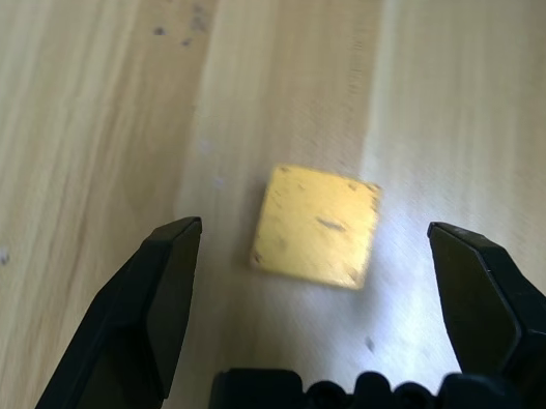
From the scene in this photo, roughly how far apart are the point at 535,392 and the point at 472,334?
1.8 cm

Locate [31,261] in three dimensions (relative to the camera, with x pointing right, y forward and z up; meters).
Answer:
(-0.101, 0.174, -0.024)

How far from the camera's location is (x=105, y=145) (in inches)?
7.15

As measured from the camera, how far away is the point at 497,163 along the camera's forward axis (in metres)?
0.170

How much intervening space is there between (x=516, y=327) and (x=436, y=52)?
5.67 inches

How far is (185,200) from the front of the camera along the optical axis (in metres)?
0.175

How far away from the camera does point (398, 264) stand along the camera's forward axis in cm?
16.4

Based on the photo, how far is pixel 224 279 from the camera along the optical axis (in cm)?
16.8

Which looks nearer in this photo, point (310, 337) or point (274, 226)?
point (274, 226)

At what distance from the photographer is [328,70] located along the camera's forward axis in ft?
0.600

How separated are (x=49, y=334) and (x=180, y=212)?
2.86 inches

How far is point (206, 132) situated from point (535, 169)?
0.466 feet

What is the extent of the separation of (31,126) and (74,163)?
27mm

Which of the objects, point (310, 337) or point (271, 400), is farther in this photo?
point (310, 337)

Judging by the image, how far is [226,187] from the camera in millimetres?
175

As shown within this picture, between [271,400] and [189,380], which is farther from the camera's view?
[189,380]

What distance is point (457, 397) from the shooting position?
60 millimetres

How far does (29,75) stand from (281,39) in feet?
0.379

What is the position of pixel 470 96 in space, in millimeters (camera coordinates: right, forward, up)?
(87, 177, 48)

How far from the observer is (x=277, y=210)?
134 millimetres

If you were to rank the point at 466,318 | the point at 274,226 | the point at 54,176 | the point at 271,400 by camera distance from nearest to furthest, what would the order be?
the point at 271,400 < the point at 466,318 < the point at 274,226 < the point at 54,176

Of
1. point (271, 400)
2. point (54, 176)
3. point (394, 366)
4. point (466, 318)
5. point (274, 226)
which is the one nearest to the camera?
point (271, 400)

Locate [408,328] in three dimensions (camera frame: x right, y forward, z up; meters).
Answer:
(0.054, 0.160, -0.050)
